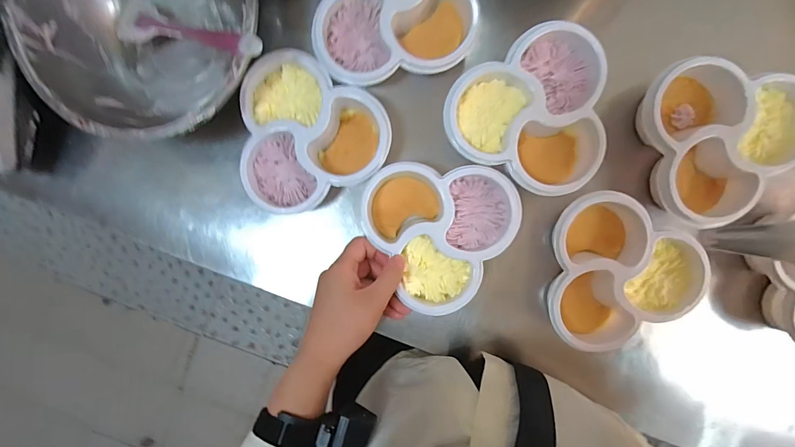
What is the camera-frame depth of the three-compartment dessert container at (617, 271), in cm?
36.5
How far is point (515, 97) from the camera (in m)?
0.326
